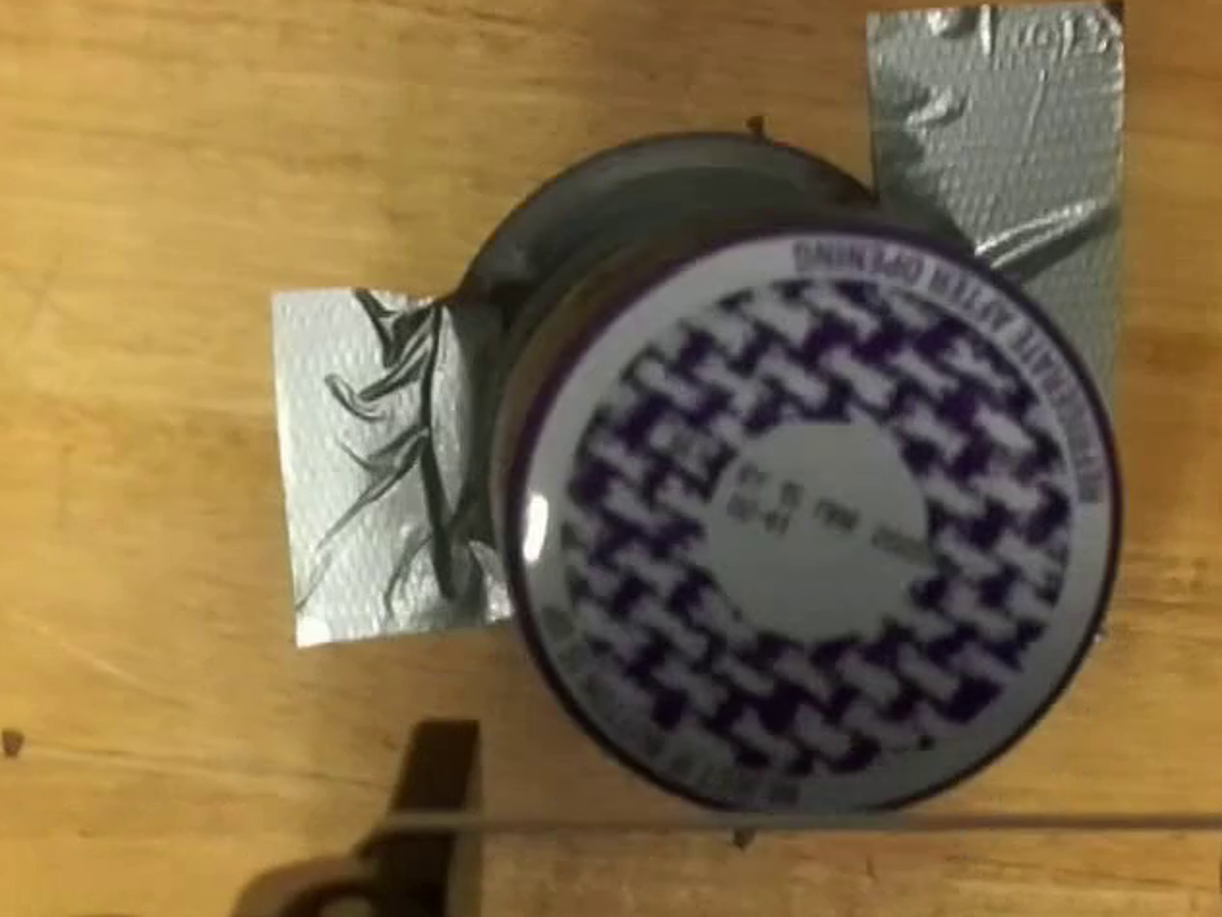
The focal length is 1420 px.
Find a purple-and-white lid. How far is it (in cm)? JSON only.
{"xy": [814, 519], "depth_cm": 14.5}
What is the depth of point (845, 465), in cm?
14.3
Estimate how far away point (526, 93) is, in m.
0.266
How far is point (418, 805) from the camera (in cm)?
13.4
